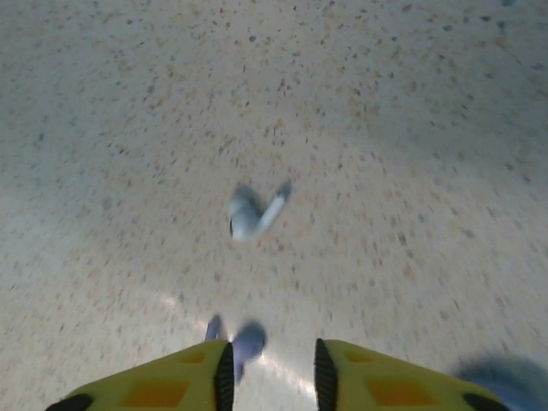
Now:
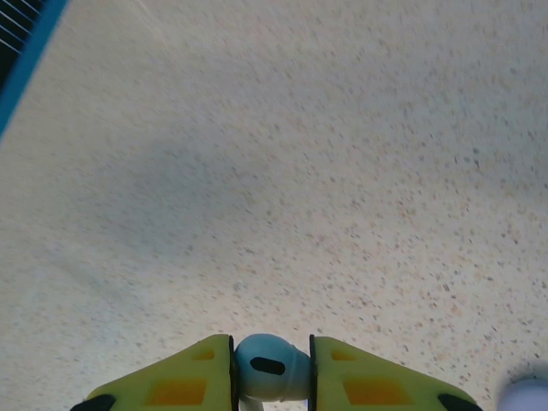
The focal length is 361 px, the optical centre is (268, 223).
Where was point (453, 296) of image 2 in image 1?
[410, 253]
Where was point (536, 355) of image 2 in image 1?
[504, 347]
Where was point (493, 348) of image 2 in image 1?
[448, 330]
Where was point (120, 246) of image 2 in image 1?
out of view
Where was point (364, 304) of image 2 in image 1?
[281, 249]
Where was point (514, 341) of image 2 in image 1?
[480, 325]
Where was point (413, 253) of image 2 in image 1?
[363, 179]
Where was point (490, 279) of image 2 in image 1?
[471, 233]
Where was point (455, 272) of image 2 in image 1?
[421, 217]
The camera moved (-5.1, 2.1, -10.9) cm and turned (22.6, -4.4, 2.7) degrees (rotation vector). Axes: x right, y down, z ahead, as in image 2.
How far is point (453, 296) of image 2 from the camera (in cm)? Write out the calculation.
Same point in image 1: (410, 253)
Lens distortion: small
With the camera's turn undone = (410, 253) rotated by (-22.6, 4.4, -2.7) degrees = (468, 405)
Shift in y = 405 − 296 = 109 px
Pixels from centre = 405 − 223 = 182 px
Depth = (focal length × move down − pixels from centre × move ahead) / shift = (361 × 2.1 − 182 × (-10.9)) / 109 = (758.1 − (-1983.8)) / 109 = 2741.9 / 109 = 25.2 cm
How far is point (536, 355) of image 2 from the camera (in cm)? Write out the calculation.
Same point in image 1: (504, 347)
Lens distortion: small
With the camera's turn undone = (504, 347) rotated by (-22.6, 4.4, -2.7) degrees = (629, 542)
Shift in y = 542 − 355 = 187 px
Pixels from centre = 542 − 223 = 319 px
Depth = (focal length × move down − pixels from centre × move ahead) / shift = (361 × 2.1 − 319 × (-10.9)) / 187 = (758.1 − (-3477.1)) / 187 = 4235.2 / 187 = 22.6 cm
